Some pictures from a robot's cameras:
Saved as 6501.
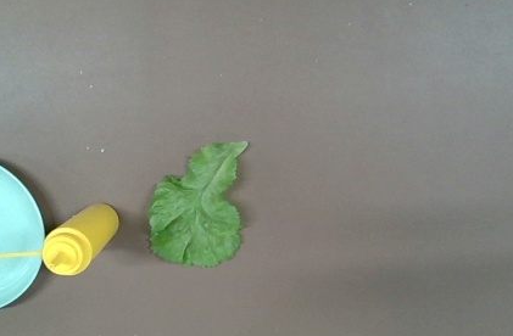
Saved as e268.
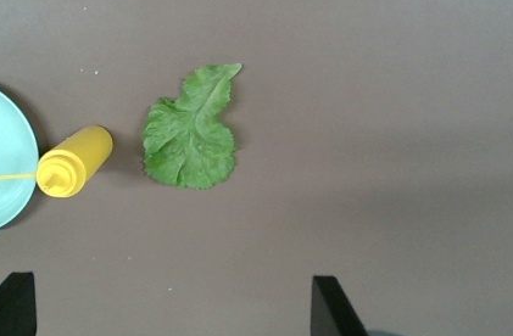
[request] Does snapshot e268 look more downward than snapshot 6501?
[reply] Yes.
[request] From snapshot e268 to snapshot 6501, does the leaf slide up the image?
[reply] No.
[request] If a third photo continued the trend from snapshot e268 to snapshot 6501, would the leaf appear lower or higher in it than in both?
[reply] Lower.
